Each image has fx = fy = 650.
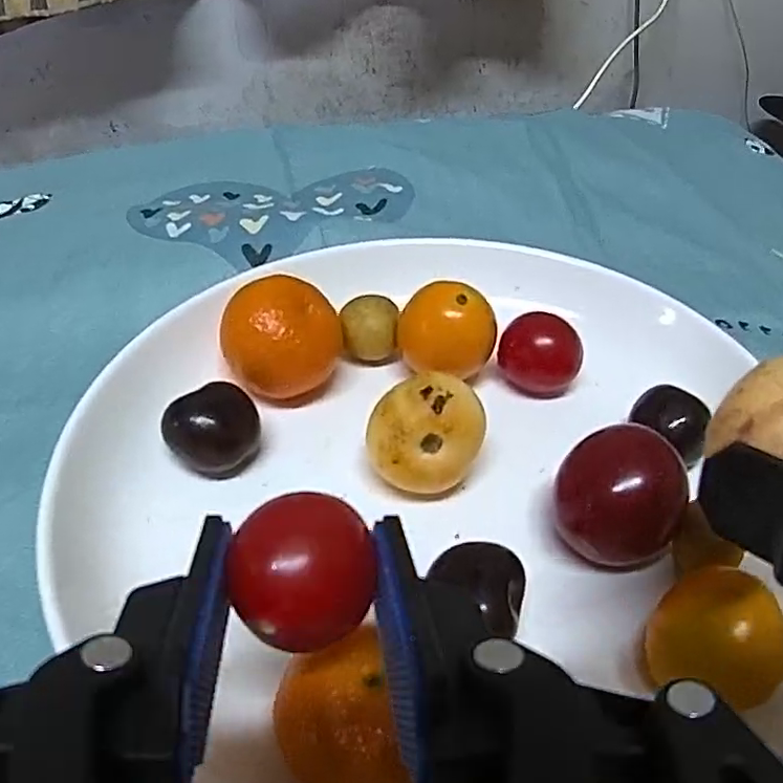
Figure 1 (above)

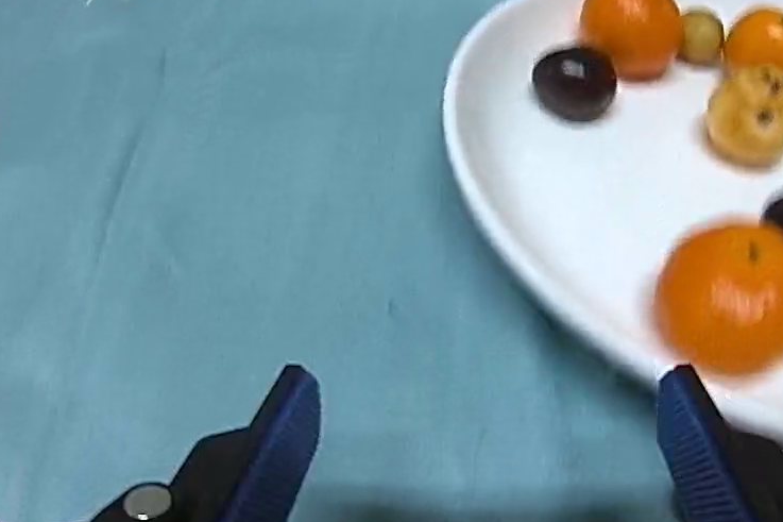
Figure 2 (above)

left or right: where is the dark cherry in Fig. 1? left
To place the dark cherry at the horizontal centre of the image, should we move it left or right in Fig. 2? left
